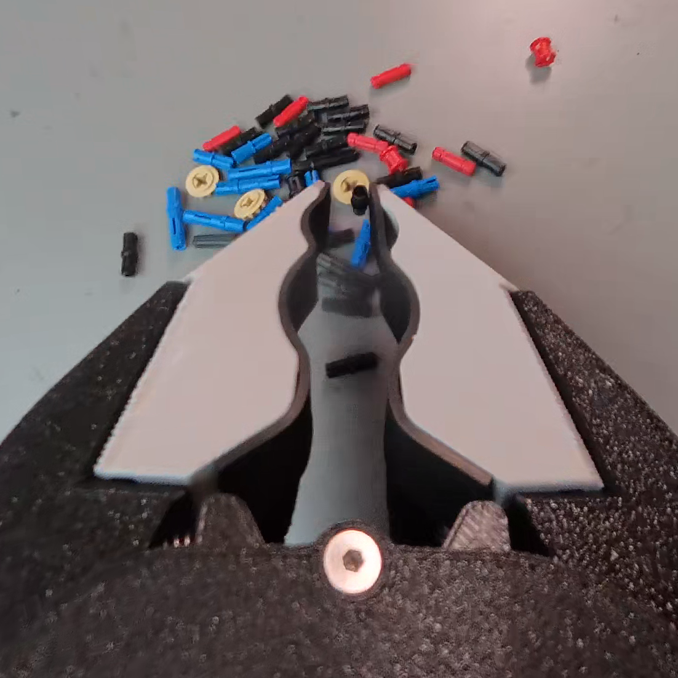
Query: How far would I have to move to get from point 419,218 to point 211,579 in a straight line? [m]
Result: 0.084 metres.
Query: How far would I have to move to get from point 287,376 to point 263,169 in a straight line? [m]
Result: 0.114 metres.
Query: How far would I have to move to get from point 324,203 to point 27,342 in a straight line? [m]
Result: 0.128 metres.
Query: Compare point 27,342 with point 55,476: which one is closer to the camera?
Result: Point 55,476.
Query: Which of point 324,203 or point 287,376 is the shorter distance from the camera?
Result: Point 287,376.
